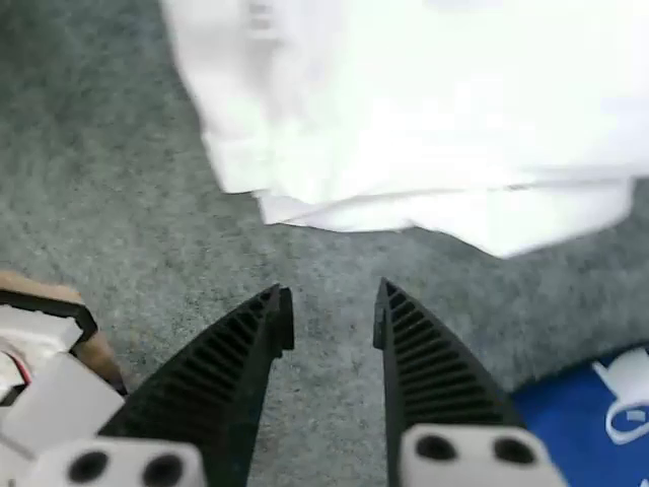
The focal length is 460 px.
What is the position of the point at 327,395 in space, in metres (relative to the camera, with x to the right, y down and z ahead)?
(0.004, 0.082, 0.240)

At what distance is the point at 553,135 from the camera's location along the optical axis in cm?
16.2

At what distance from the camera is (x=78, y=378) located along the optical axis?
0.205m

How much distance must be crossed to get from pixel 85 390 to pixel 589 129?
227 millimetres

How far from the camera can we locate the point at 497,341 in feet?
0.713

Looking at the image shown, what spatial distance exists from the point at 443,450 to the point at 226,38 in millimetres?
141

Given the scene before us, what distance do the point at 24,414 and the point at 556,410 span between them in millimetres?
221

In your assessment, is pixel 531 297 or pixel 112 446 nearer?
pixel 112 446

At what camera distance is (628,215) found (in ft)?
0.602

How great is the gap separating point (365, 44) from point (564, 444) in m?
0.193

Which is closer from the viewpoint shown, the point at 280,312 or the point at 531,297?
the point at 280,312

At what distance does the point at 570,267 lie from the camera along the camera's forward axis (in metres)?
0.196

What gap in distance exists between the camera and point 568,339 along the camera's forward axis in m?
0.214

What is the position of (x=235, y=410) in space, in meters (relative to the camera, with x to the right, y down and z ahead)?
(-0.016, 0.034, 0.091)

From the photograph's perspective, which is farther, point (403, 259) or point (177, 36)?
point (403, 259)

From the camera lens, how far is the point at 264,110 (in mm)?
170

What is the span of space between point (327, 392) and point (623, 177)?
0.164 m

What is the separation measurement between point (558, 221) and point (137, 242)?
0.175 meters

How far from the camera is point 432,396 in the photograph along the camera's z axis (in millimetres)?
91

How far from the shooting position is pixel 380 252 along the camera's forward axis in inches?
7.80

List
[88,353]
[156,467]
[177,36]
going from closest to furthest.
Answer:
1. [156,467]
2. [177,36]
3. [88,353]

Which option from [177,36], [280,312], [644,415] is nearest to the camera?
[280,312]

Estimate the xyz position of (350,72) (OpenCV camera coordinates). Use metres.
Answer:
(0.011, -0.057, 0.161)
